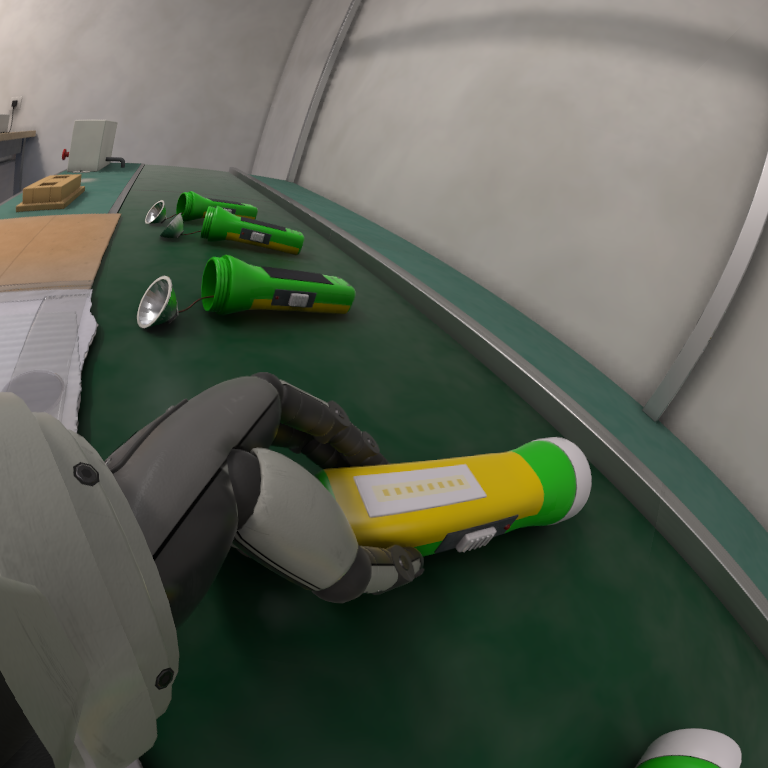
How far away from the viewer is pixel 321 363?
10.59 inches

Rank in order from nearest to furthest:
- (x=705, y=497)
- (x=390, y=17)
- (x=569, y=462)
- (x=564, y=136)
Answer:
(x=569, y=462), (x=705, y=497), (x=564, y=136), (x=390, y=17)

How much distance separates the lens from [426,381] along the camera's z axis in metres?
0.30

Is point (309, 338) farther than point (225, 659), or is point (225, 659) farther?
point (309, 338)

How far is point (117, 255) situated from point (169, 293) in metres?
0.19

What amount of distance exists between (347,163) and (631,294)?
1.04m

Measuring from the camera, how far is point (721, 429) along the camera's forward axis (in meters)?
0.38

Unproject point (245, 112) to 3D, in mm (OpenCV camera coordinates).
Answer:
(-876, -1716, 1725)

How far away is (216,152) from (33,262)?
2.19 metres

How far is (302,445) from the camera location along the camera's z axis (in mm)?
156

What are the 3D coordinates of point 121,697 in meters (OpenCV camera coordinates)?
(-0.029, 0.035, 0.021)

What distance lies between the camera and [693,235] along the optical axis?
386 millimetres

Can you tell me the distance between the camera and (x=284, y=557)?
0.07m

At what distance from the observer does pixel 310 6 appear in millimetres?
1369

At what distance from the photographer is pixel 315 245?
1.832 feet

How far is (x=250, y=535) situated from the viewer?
6.9 cm

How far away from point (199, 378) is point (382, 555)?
0.17m

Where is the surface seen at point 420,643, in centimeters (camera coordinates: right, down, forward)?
(1.5, 10.5, 12.0)

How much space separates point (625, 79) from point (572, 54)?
14.4cm

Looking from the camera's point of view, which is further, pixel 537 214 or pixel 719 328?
pixel 537 214

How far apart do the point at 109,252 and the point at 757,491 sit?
3.064 ft

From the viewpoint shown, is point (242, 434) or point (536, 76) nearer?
point (242, 434)

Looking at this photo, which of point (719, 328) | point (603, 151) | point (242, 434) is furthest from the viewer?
point (603, 151)
